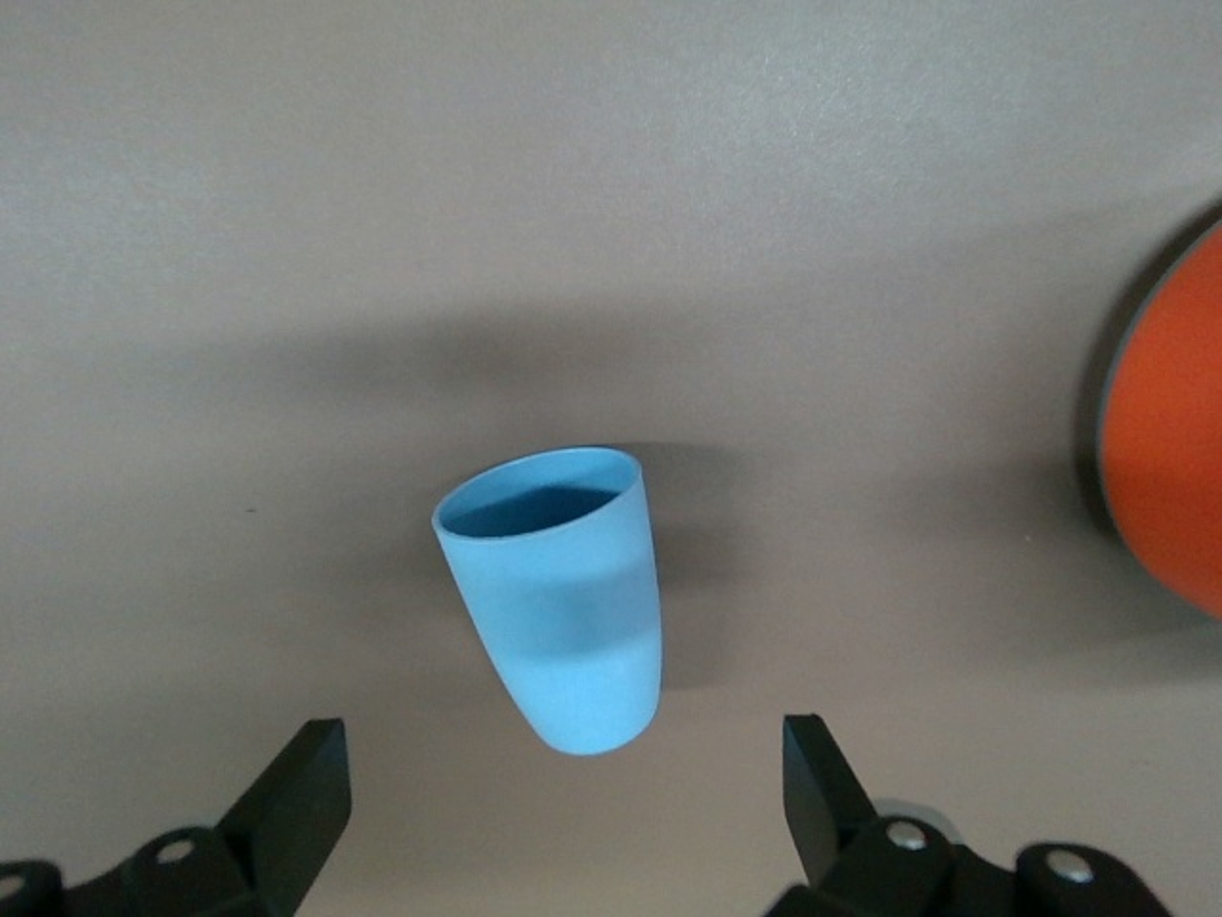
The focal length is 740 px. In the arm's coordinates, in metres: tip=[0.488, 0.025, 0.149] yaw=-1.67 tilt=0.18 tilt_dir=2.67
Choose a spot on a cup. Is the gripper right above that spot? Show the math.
Cup: pixel (545, 539)
Spot straight below the gripper: (601, 548)
Gap right in the picture: about -0.019 m
Gap up in the picture: about 0.006 m
Picture right, in the arm's axes = (cos(yaw), sin(yaw)) = (cos(-1.67), sin(-1.67)) = (-0.099, -0.995)
Picture up, in the arm's axes = (-sin(yaw), cos(yaw)) = (0.995, -0.099)
Move = gap right * picture right + gap up * picture up = -0.019 * (-0.099, -0.995) + 0.006 * (0.995, -0.099) = (0.008, 0.018) m
Goal = tip + move = (0.488, 0.025) + (0.008, 0.018) = (0.496, 0.043) m
Distance to move = sqrt(0.008^2 + 0.018^2) = 0.01970 m
Lined up (within 0.02 m)? 0.01970 < 0.02, so yes
